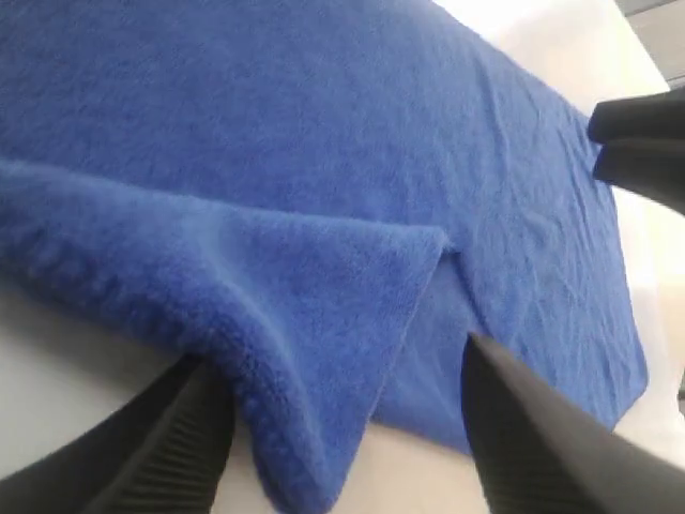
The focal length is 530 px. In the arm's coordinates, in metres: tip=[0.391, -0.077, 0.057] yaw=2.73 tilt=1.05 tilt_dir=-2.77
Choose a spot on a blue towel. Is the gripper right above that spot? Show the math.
Blue towel: at (295, 192)
Going straight down, the gripper lands at: (242, 376)
Offset right in the picture ≈ 0.020 m
Offset up in the picture ≈ 0.059 m
Picture right, in the arm's axes = (cos(yaw), sin(yaw)) = (cos(2.73), sin(2.73)) = (-0.916, 0.400)
Picture up, in the arm's axes = (-sin(yaw), cos(yaw)) = (-0.400, -0.916)
Move = offset right * picture right + offset up * picture up = 0.020 * (-0.916, 0.400) + 0.059 * (-0.400, -0.916) = (-0.042, -0.046) m
New position = tip + move = (0.391, -0.077) + (-0.042, -0.046) = (0.349, -0.123) m
Length of the move = sqrt((-0.042)^2 + (-0.046)^2) = 0.062 m
Lined up (within 0.02 m)? 0.062 >= 0.02, so no
